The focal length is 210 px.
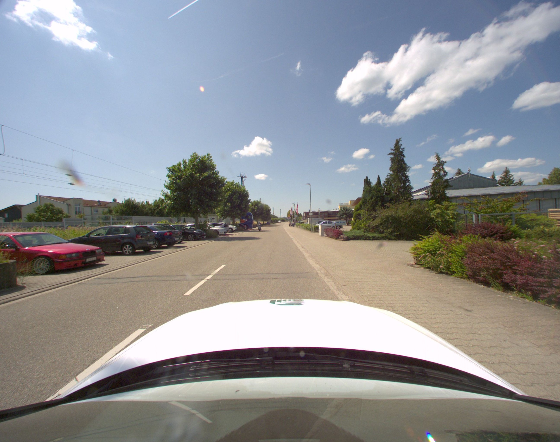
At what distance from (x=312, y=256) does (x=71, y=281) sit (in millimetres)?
7604

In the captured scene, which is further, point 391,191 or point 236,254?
point 391,191

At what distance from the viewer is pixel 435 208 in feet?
50.1

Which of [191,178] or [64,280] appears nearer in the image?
[64,280]

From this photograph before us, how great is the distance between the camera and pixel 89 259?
7375 millimetres

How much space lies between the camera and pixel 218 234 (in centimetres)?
2161

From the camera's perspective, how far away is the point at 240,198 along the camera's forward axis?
36.9m

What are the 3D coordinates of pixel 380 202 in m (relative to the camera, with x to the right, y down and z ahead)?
(7.93, -1.38, 17.22)

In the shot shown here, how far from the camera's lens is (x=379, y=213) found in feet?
54.9

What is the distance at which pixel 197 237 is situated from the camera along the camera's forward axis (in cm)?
1817

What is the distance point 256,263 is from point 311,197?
21.4m

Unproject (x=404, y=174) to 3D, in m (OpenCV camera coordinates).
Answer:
(10.37, -3.84, 18.03)

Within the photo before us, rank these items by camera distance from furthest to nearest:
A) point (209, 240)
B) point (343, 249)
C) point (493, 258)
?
1. point (209, 240)
2. point (343, 249)
3. point (493, 258)

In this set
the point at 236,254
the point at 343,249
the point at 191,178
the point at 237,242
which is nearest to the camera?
the point at 236,254

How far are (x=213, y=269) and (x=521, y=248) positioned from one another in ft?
24.2

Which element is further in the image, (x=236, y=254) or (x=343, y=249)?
(x=343, y=249)

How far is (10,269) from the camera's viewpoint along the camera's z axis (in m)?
5.02

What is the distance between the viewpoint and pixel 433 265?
5793 mm

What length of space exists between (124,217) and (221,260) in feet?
162

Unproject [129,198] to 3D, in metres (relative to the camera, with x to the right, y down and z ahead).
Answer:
(-34.96, -4.64, 47.36)

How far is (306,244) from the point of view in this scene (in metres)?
13.1

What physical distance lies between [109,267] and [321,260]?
7.51m

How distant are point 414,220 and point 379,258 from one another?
845cm
